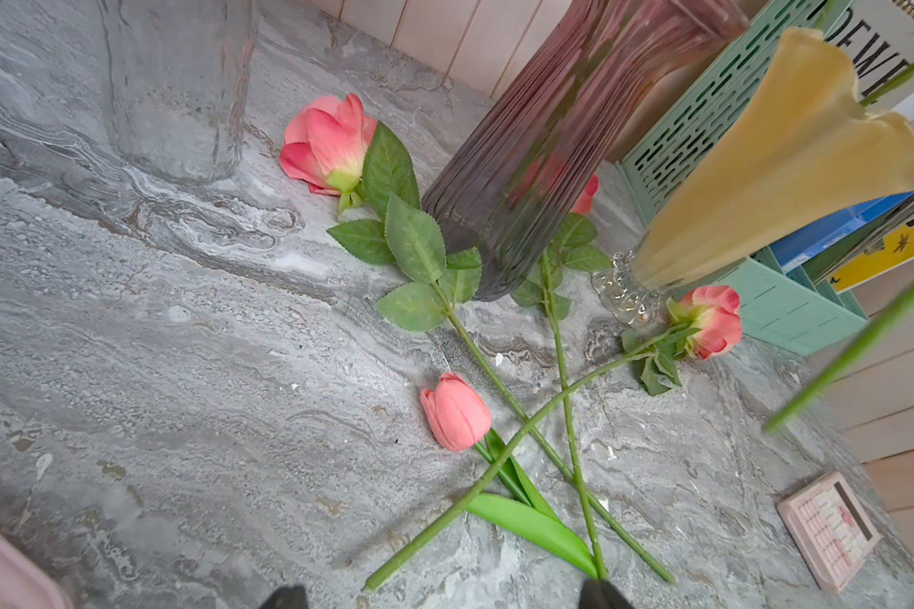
If the pink rose near 330,130 were slid to the small pink tulip near 455,409, which way would it move in the image, down or up?
down
Toward the purple vase near 638,24, does the thin green stem near 568,409 need to move up or down in the image?
up
Which sideways move, left or right, lines the gripper up with the purple vase near 638,24?
right
Can you say whether the thin green stem near 568,409 must move left to come in line with the gripper, which is not moving? Return a boolean.
True
When the purple vase near 638,24 is the comparison point, does the thin green stem near 568,409 sit farther from the camera or closer to it?
farther
To end up at the purple vase near 638,24, should the small pink tulip near 455,409 be nudged left or right?
right
